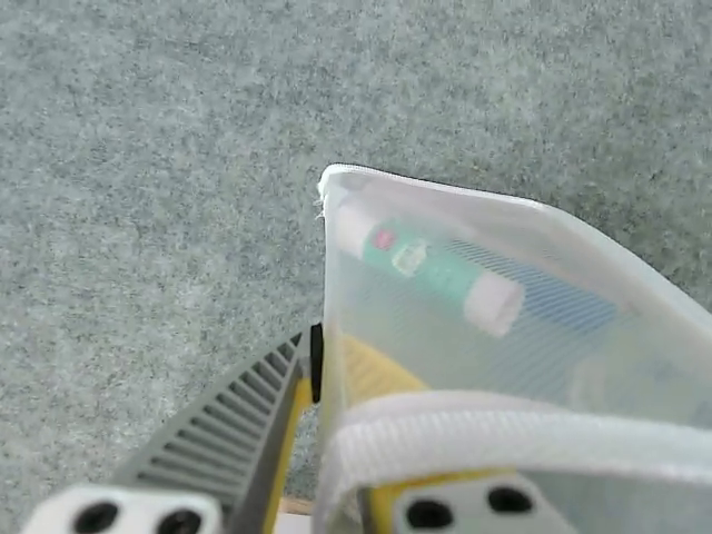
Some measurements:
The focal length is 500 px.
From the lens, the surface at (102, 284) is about 235 mm away.
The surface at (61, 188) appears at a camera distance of 228 mm.
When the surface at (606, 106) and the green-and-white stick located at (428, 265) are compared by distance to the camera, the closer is the green-and-white stick located at (428, 265).
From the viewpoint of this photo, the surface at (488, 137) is 255 mm away.
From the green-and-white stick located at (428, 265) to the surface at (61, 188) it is 169 mm.
